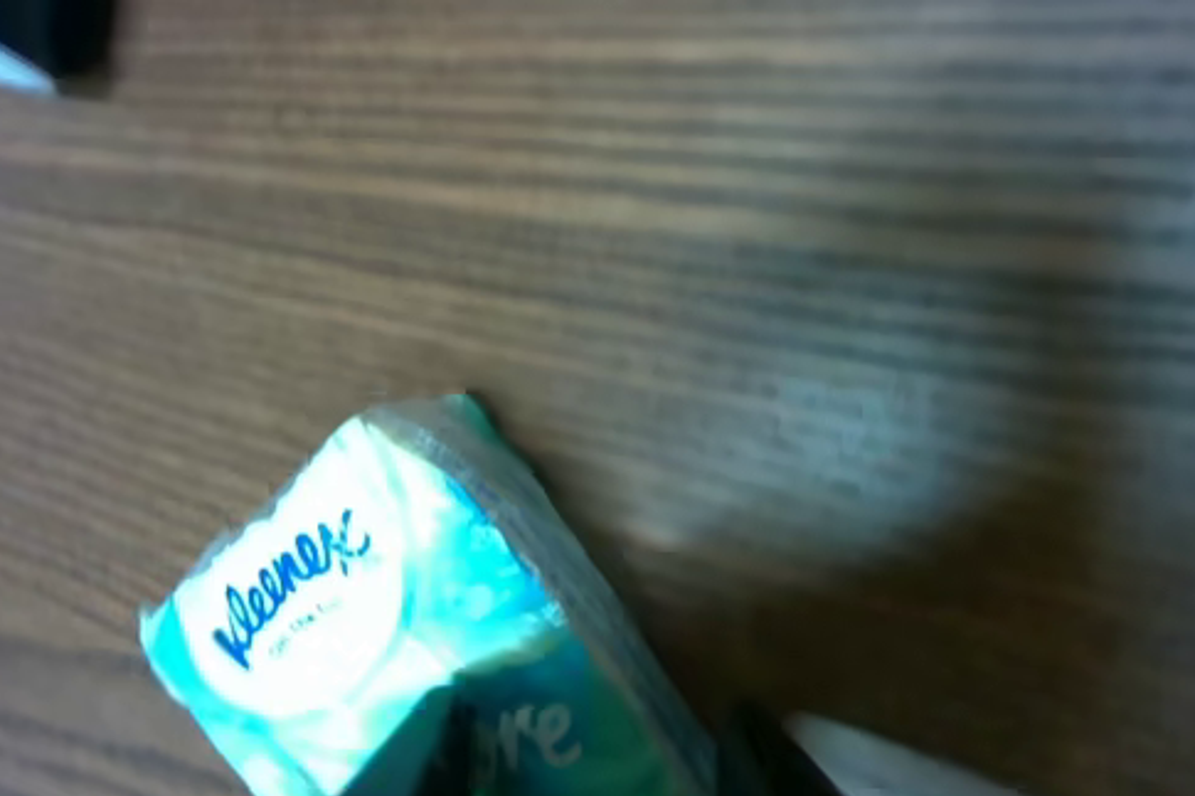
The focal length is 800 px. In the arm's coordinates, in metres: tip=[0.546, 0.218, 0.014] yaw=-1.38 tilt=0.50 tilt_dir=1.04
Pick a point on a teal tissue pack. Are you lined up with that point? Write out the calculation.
Teal tissue pack: pixel (407, 580)
Spot straight below the gripper: (614, 733)
Gap right in the picture ≈ -0.023 m
Gap up in the picture ≈ 0.018 m
Picture right, in the arm's axes = (cos(yaw), sin(yaw)) = (cos(-1.38), sin(-1.38)) = (0.190, -0.982)
Picture up, in the arm's axes = (-sin(yaw), cos(yaw)) = (0.982, 0.190)
Move = gap right * picture right + gap up * picture up = -0.023 * (0.190, -0.982) + 0.018 * (0.982, 0.190) = (0.013, 0.026) m
Target = tip + move = (0.546, 0.218) + (0.013, 0.026) = (0.559, 0.244) m
Distance to move = sqrt(0.013^2 + 0.026^2) = 0.029 m
Lined up (within 0.02 m)? 0.029 >= 0.02, so no
